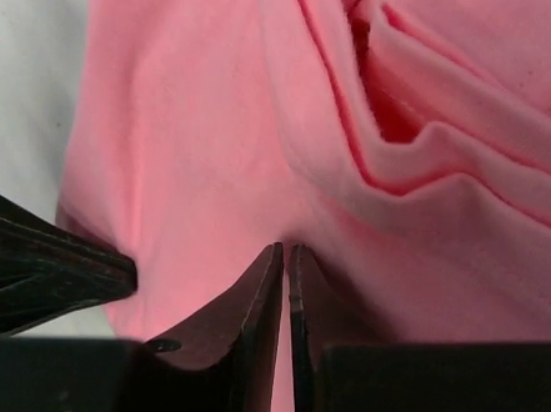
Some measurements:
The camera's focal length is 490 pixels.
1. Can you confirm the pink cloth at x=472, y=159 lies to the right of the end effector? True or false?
True
